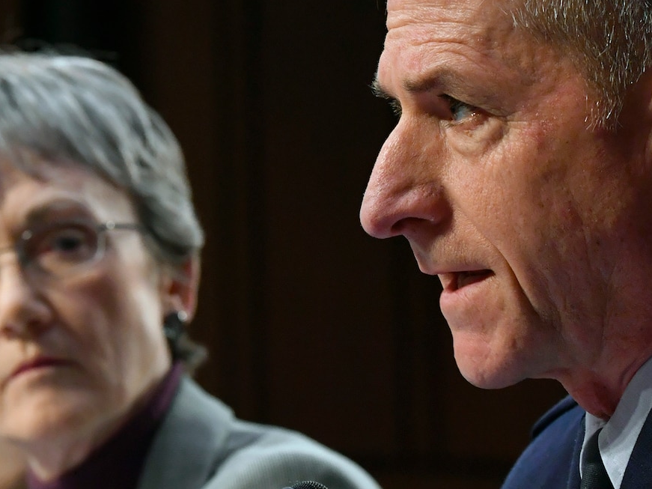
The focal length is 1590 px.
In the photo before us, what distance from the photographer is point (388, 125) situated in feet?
18.0

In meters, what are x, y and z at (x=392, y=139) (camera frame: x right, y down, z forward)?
(0.07, -0.11, 1.61)

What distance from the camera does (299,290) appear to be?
215 inches

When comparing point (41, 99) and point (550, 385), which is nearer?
point (41, 99)

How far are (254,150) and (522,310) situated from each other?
401cm

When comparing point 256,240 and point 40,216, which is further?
point 256,240

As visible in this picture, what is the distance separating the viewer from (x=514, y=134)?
1529 millimetres

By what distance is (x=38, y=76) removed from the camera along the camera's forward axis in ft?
9.33

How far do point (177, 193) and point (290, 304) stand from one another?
2603 millimetres

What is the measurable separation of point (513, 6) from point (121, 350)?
1279mm

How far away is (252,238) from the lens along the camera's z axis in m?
5.49

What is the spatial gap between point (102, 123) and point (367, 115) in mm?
2773

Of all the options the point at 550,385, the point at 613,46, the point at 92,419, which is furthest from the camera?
the point at 550,385

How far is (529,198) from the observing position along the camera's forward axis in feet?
4.98

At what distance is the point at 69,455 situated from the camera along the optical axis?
2.62m

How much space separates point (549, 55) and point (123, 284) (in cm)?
130

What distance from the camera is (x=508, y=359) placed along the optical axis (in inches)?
61.4

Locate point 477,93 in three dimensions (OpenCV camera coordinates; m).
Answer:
(0.15, -0.15, 1.54)

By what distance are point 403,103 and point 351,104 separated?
12.7 ft

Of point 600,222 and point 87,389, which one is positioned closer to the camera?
point 600,222

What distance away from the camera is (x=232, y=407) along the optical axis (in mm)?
5404

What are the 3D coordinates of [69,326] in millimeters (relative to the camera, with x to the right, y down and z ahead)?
(-416, 134, 2608)

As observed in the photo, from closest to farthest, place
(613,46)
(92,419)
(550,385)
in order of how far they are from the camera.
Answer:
(613,46), (92,419), (550,385)
